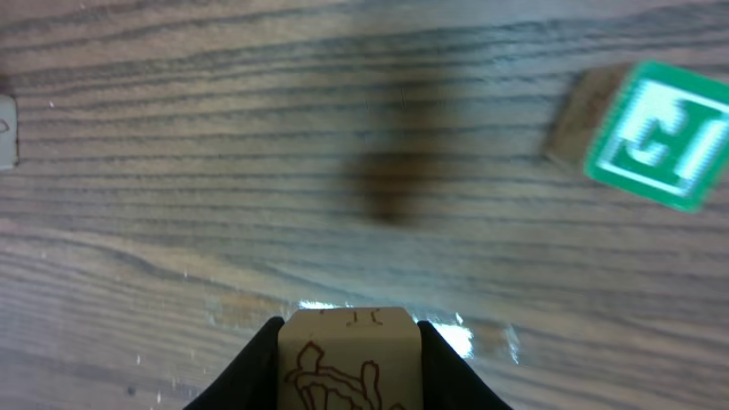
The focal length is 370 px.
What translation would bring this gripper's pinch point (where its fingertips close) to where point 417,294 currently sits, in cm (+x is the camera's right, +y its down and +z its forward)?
(2.2, 0.0, 4.8)

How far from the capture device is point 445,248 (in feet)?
0.445

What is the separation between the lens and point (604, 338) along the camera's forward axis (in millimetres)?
135

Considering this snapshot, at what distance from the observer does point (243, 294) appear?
156 mm

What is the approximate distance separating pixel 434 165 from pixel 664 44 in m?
0.075

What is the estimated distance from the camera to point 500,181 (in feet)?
0.412

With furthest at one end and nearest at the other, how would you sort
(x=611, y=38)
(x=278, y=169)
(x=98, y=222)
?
(x=98, y=222), (x=278, y=169), (x=611, y=38)

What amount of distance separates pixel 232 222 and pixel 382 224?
0.060 metres

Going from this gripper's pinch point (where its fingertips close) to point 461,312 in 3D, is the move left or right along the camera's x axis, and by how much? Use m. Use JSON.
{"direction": "right", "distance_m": 0.039}

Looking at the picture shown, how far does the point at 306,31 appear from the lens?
0.122 m

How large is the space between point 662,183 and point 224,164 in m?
0.136

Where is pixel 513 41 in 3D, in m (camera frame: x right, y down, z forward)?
(0.047, -0.050, 0.113)

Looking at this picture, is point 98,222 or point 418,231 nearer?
point 418,231

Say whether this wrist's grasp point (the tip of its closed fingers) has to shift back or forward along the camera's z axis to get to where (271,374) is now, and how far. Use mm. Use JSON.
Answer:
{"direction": "back", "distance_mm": 23}

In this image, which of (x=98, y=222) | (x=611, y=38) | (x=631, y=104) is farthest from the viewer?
(x=98, y=222)

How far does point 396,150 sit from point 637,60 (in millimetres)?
77

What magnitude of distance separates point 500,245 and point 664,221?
0.052m

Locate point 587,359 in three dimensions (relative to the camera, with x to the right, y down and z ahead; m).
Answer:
(0.086, 0.059, 0.139)

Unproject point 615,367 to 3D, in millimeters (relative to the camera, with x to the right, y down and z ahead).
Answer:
(96, 62, 138)

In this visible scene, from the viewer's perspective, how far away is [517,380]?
14.6 centimetres

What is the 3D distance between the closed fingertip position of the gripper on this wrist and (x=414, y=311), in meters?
0.055

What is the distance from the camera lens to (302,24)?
122 millimetres

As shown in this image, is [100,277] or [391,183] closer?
[391,183]

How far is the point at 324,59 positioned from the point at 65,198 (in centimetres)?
12.8

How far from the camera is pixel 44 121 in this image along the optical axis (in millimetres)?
148

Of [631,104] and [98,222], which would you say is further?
[98,222]

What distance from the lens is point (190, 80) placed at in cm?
13.4
